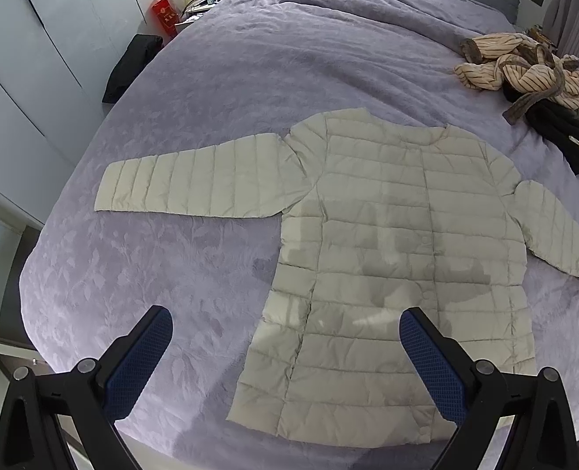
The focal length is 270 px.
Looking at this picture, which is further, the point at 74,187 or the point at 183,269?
the point at 74,187

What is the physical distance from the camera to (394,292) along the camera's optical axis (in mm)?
315

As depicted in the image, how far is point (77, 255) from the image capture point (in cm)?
37.8

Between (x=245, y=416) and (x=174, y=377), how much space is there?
0.115 metres

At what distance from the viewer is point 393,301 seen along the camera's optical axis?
12.17 inches

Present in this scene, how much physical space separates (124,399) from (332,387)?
24.5 cm

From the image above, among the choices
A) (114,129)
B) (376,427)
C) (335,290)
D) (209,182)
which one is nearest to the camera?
(376,427)

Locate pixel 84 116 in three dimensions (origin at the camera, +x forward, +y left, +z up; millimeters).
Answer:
(1099, 1155, 661)

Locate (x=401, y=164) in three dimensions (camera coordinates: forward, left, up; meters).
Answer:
(0.411, -0.185, 0.116)

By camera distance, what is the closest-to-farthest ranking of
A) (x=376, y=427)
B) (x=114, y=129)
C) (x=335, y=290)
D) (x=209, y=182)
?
(x=376, y=427), (x=335, y=290), (x=209, y=182), (x=114, y=129)

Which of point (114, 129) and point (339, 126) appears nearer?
point (339, 126)

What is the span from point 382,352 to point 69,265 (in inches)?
20.34

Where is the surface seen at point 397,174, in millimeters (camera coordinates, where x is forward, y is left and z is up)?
(402, -173, 95)

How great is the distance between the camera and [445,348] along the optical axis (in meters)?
0.076

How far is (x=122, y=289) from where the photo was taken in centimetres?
35.1

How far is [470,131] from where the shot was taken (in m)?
0.462

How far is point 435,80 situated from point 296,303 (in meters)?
0.638

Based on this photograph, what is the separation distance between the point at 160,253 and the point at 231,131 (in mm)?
272

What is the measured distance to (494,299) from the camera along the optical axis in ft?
0.962

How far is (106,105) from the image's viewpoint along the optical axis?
4.026 ft

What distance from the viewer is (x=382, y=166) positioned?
0.409 metres

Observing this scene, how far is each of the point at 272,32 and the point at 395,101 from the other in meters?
0.494

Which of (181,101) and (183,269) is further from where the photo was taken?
(181,101)
